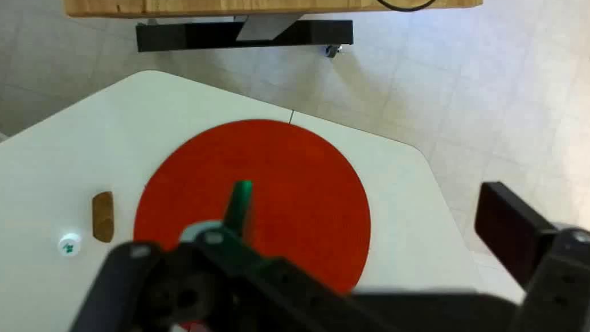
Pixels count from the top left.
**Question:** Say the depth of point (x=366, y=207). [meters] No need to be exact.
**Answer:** 0.69 metres.

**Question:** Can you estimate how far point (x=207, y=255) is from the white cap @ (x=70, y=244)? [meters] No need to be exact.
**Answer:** 0.59 metres.

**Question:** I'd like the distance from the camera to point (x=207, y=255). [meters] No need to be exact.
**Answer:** 0.11 metres.

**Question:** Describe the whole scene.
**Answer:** A dark gripper reaches over a white table with a large round patch on it. A small brown piece and a small round white item lie to the left of the patch. Beyond the table are a pale tiled floor and the edge of a wooden-topped table with a dark base on a caster.

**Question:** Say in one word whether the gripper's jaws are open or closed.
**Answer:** Open

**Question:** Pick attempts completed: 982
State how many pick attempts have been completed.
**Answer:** 982 pick attempts

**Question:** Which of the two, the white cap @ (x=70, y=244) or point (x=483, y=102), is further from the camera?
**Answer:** Point (x=483, y=102).

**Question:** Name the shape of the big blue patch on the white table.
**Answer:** It's a circle, but red, not blue.

